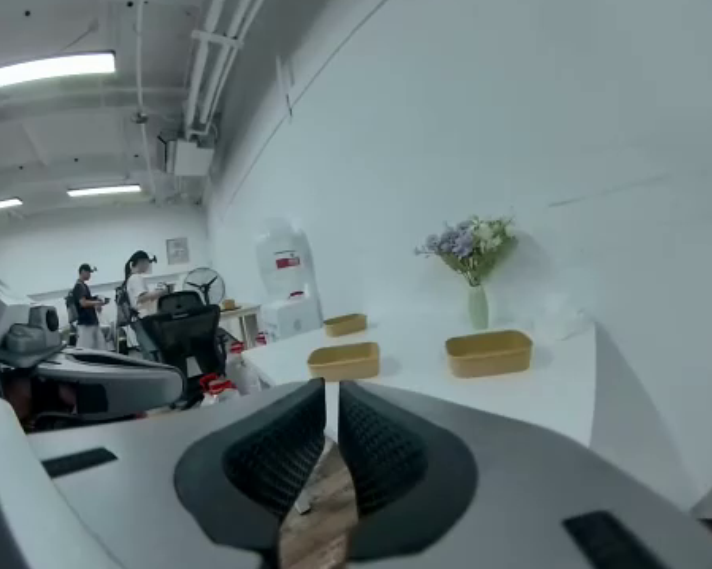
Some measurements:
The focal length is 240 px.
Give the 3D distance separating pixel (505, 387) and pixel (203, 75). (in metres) Straight line: 2.87 m.
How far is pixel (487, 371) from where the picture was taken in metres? Estimated at 0.44 m.
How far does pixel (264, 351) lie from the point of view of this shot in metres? Roughly 0.81 m from the viewpoint.
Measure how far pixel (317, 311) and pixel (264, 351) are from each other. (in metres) Straight line: 0.75 m.
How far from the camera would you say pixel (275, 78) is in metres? That's 1.55 m.
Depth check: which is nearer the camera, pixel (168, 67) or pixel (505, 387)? Closer: pixel (505, 387)
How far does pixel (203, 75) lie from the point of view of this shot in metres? It's about 1.46 m away.
